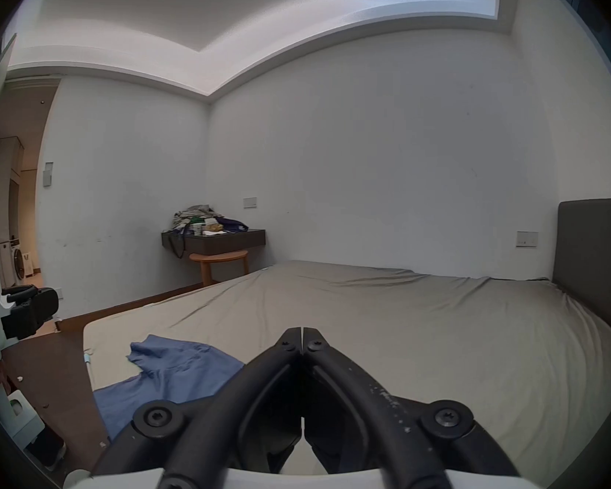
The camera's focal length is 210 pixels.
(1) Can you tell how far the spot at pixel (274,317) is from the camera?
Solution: approx. 753 mm
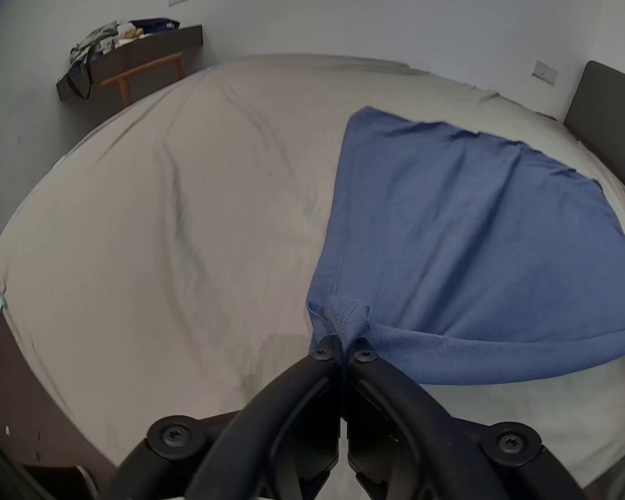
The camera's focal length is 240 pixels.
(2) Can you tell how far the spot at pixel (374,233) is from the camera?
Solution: approx. 223 mm
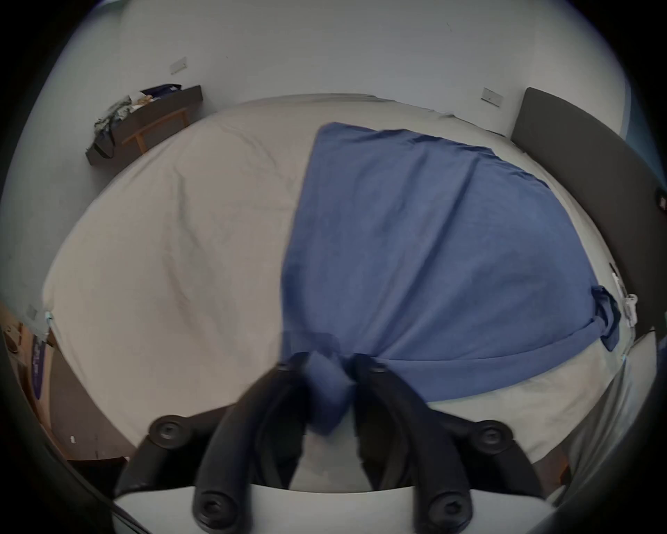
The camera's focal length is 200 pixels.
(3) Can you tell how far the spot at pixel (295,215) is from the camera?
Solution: approx. 195 mm
